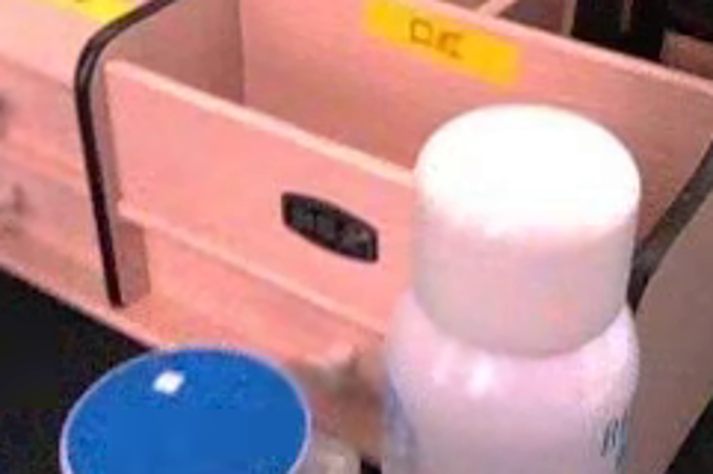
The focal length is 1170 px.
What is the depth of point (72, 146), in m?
0.349
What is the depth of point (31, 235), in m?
0.390
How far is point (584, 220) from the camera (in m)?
0.169
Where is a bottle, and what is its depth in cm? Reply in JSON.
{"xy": [513, 356], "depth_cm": 18.0}
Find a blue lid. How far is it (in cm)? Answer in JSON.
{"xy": [178, 431], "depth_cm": 25.3}
